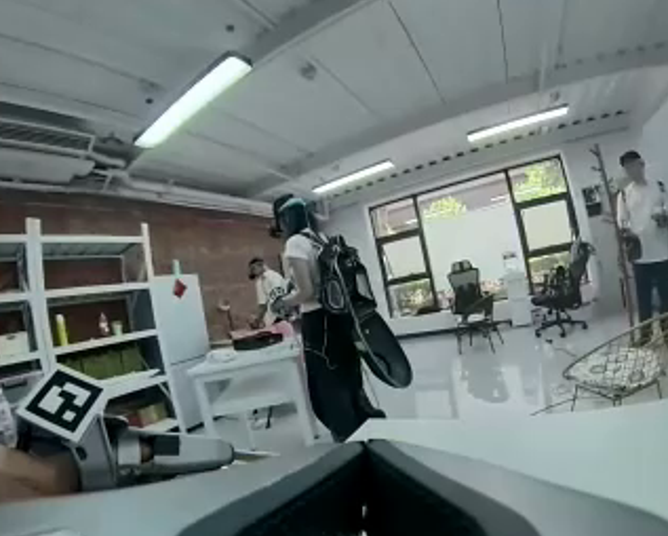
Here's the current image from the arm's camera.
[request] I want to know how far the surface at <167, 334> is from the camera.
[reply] 2.80 meters
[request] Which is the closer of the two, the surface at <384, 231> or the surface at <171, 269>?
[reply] the surface at <171, 269>
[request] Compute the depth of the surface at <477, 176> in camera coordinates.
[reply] 4.21 meters
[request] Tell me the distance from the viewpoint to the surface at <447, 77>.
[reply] 2.74 meters
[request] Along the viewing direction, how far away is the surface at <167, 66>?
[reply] 2.06 meters
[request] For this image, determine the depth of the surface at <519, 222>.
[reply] 3.98 meters
